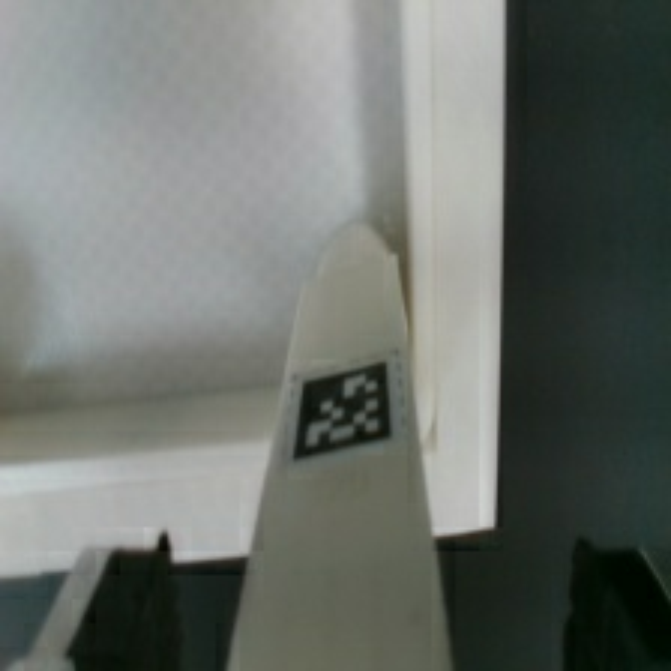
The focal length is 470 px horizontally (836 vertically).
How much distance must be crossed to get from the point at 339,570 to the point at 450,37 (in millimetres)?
98

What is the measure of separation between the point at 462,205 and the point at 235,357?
9.5 centimetres

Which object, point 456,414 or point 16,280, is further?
point 16,280

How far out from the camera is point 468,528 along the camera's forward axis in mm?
171

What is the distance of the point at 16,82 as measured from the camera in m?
0.169

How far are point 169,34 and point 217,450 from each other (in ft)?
0.274

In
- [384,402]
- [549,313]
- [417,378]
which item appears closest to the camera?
[384,402]

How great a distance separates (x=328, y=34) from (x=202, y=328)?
8.0 centimetres

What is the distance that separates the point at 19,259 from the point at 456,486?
0.565ft

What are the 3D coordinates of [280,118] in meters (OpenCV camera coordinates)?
(-0.022, -0.043, 0.169)

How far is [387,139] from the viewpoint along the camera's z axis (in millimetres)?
169

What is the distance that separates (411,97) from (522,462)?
0.346ft

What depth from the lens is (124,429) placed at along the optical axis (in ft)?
0.598

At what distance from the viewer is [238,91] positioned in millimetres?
168

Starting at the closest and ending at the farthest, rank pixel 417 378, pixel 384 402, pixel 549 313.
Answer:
pixel 384 402, pixel 417 378, pixel 549 313

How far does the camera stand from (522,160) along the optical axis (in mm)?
172

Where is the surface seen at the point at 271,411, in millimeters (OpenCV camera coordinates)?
(-26, 17, 179)

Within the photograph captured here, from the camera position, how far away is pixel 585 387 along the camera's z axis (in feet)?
0.622

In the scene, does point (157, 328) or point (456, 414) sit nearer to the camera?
point (456, 414)

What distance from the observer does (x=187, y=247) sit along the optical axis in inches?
7.09

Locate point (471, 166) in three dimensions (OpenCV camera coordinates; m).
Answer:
(0.040, -0.028, 0.144)

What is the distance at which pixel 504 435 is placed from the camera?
19.5 cm
